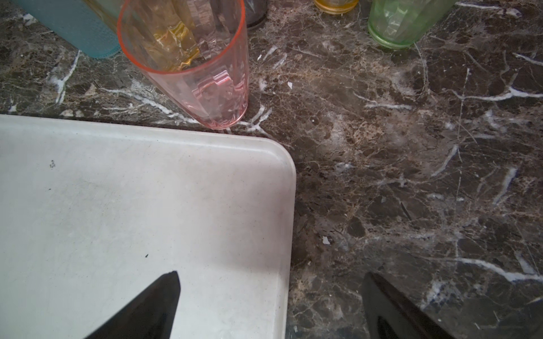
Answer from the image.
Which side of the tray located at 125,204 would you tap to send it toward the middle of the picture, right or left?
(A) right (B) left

(B)

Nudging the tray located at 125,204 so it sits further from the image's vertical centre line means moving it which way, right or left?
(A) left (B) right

(A)

